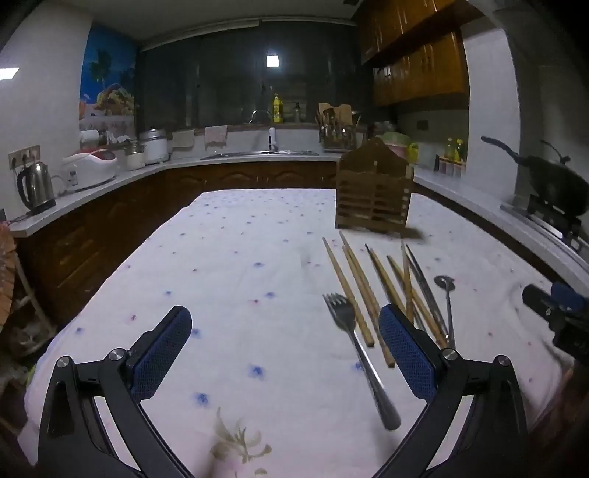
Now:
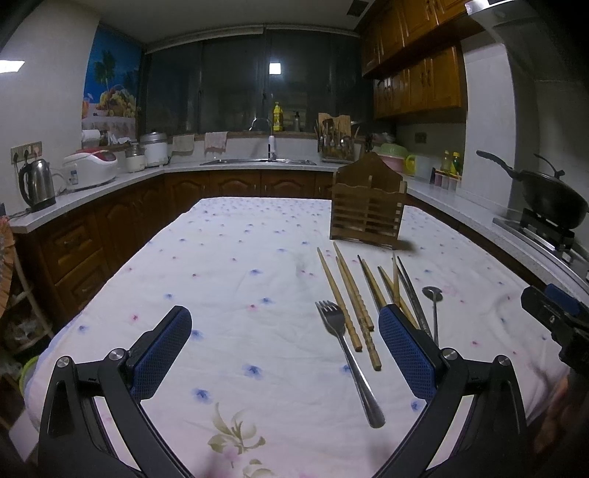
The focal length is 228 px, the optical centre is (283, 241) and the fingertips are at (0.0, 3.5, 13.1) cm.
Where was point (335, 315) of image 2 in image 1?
[345, 308]
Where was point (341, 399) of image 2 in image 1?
[352, 400]
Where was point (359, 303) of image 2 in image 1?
[369, 295]
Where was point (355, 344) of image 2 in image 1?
[366, 339]
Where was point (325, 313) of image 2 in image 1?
[334, 306]
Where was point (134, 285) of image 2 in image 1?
[132, 283]
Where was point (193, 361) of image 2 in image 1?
[193, 362]
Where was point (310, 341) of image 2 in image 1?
[318, 337]
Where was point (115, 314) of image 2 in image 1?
[112, 315]
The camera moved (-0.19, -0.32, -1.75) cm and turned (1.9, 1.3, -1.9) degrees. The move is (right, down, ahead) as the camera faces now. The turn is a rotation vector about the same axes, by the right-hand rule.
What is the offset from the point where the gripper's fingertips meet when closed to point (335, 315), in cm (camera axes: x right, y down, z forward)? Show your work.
Same point in image 1: (345, 308)
Lens distortion: small
Corrected for the turn = (345, 308) rotated by (-1.9, -1.3, 1.9) degrees = (338, 318)
Disparity in x = 338 − 335 = 3 px, too small to triangulate
Depth by eye ≈ 23.8 cm
Right of the camera ≈ 5.8 cm
Down from the camera ≈ 8.2 cm
Offset = (right, down, depth) − fingertips = (5.8, 8.2, 23.8) − (0.0, 3.5, 13.1) = (5.8, 4.7, 10.7) cm
If I closed now, would that point be between the fingertips? no
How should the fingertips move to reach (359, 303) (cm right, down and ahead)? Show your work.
Same point in image 1: (369, 295)
Lens distortion: small
Corrected for the turn = (369, 295) rotated by (-1.9, -1.3, 1.9) degrees = (362, 305)
Disparity in x = 362 − 359 = 3 px, too small to triangulate
Depth by eye ≈ 26.7 cm
Right of the camera ≈ 9.6 cm
Down from the camera ≈ 7.8 cm
Offset = (right, down, depth) − fingertips = (9.6, 7.8, 26.7) − (0.0, 3.5, 13.1) = (9.6, 4.3, 13.6) cm
If I closed now, would that point be between the fingertips? no
